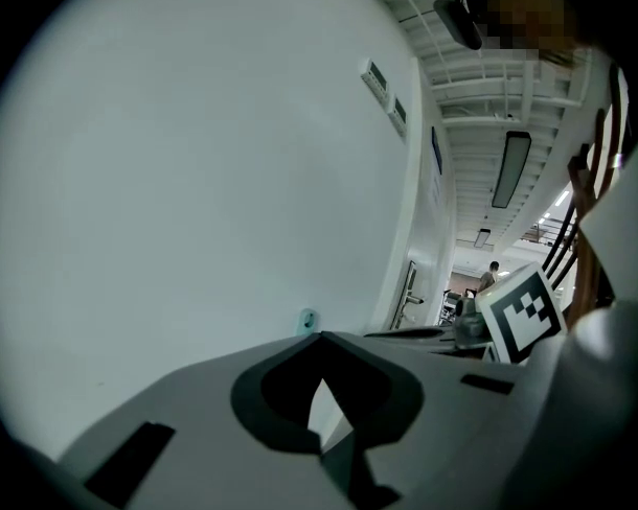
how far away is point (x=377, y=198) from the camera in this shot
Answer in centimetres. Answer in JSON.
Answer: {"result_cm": 28.9}
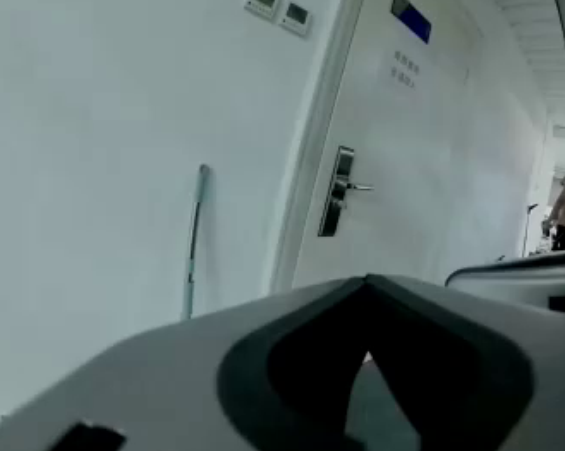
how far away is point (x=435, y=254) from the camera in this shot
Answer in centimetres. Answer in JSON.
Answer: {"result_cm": 144.7}
